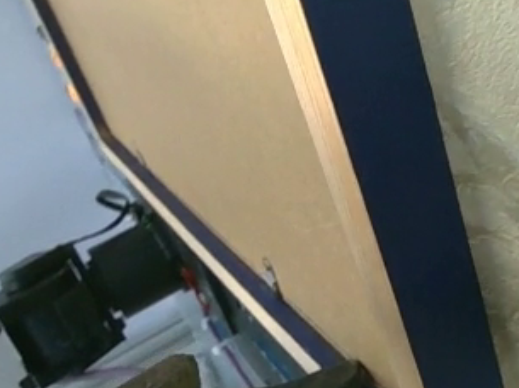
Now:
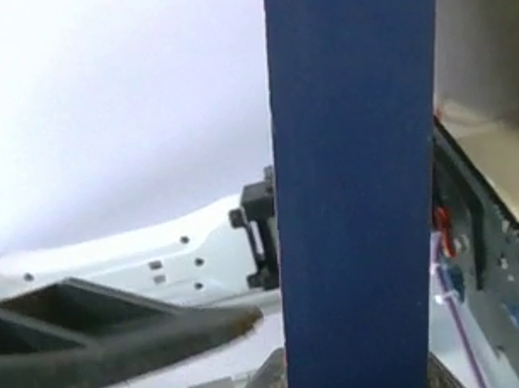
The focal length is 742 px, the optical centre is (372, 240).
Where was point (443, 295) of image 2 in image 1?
[218, 346]
